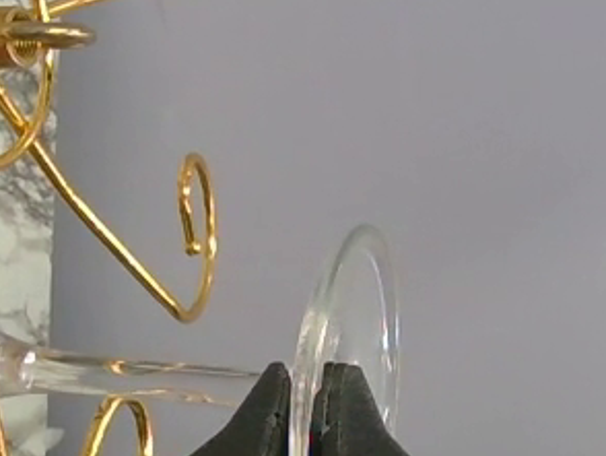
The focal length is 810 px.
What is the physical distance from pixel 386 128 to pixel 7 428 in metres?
0.412

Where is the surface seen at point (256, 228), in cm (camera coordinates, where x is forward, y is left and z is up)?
(74.6, 4.2, -0.1)

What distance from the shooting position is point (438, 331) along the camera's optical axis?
26.90 inches

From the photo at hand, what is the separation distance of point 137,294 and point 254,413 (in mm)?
680

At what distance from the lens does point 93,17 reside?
2.681ft

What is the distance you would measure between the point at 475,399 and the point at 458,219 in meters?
0.153

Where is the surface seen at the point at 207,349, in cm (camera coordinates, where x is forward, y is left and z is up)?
(75.0, 8.8, -11.3)

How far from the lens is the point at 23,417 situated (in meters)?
0.703

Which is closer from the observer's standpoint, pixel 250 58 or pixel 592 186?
pixel 592 186

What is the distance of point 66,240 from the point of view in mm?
794

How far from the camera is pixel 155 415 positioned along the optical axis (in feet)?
2.499

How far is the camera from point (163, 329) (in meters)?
0.766

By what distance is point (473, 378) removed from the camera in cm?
67.0

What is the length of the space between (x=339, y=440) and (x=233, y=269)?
25.65 inches

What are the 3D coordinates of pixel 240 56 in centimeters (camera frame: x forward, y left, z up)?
(76.6, 5.7, 15.8)

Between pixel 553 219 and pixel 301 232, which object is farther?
pixel 301 232

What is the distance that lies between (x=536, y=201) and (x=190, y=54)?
351 millimetres

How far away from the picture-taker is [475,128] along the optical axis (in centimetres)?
68.9

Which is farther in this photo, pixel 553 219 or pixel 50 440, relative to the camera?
pixel 50 440

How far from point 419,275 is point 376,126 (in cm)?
13.7

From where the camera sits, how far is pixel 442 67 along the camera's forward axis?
703mm
